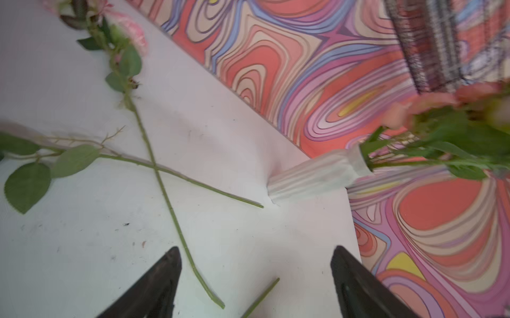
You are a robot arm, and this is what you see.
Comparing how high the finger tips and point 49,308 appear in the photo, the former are higher.
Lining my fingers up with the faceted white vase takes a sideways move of 15.1 centimetres to the right.
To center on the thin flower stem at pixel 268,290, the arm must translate right.
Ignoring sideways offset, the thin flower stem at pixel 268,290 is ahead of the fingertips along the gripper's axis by 14.9 centimetres.
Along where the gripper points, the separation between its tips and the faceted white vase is 25.4 centimetres.
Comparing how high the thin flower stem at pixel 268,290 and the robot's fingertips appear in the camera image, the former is lower.
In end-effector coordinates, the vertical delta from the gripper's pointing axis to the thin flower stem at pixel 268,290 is 31.2 centimetres down.
